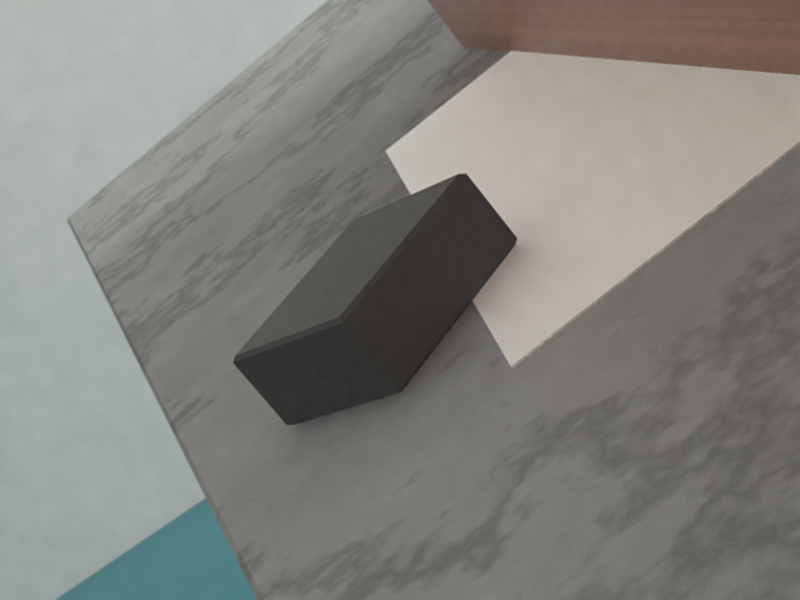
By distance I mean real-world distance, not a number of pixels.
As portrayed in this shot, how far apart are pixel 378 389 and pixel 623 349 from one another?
88mm

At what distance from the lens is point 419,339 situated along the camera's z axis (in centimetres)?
44.7

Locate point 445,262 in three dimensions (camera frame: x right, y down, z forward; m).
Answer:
(0.011, -0.009, 0.458)

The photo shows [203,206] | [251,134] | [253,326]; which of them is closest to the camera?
[253,326]

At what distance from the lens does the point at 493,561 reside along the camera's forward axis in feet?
1.095

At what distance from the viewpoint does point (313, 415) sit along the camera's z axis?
467mm

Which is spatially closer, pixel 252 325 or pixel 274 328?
pixel 274 328

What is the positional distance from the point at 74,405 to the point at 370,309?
10.988 feet

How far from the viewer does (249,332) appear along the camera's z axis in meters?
0.590

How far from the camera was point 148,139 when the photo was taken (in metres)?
3.484

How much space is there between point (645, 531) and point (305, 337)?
158 mm

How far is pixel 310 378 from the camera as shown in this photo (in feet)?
1.498

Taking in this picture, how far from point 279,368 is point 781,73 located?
145mm

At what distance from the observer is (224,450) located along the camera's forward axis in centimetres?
50.2

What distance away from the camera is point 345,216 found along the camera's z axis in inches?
24.89

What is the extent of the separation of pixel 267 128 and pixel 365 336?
0.468m

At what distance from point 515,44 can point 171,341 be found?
6.45 inches

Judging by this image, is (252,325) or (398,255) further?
(252,325)

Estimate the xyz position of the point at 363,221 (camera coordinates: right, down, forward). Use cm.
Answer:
(-1.0, -2.1, 49.5)

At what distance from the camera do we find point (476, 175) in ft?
1.832

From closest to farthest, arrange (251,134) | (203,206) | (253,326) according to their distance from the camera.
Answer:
1. (253,326)
2. (203,206)
3. (251,134)

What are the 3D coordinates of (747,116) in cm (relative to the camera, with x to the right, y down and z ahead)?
(8.4, -4.4, 43.7)
